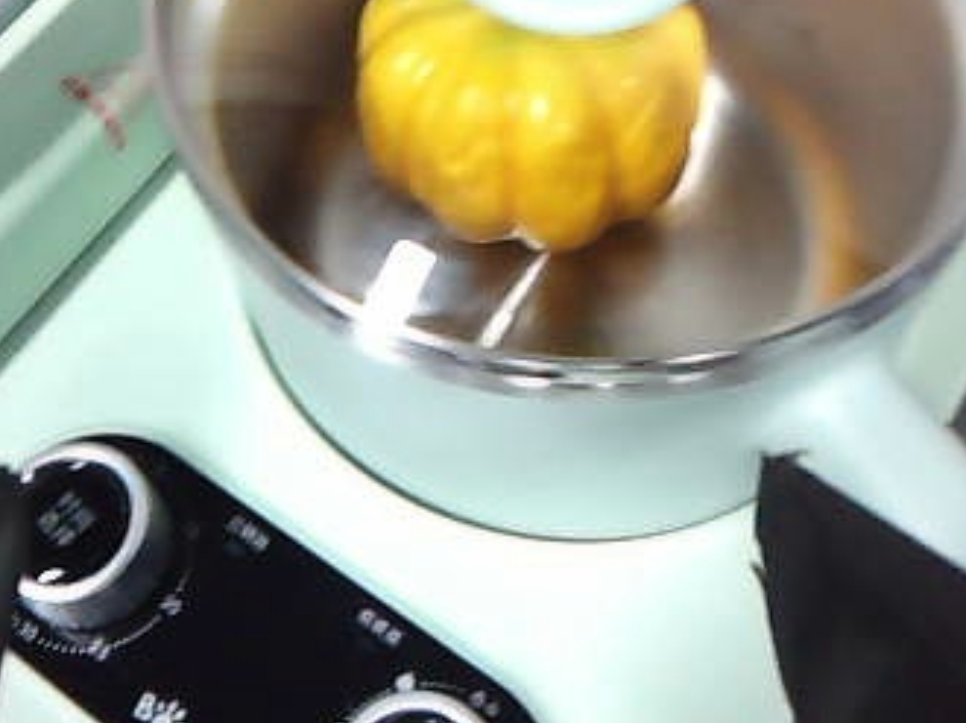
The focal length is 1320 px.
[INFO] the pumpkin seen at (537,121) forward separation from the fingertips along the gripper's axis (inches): 6
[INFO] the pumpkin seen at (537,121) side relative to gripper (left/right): right
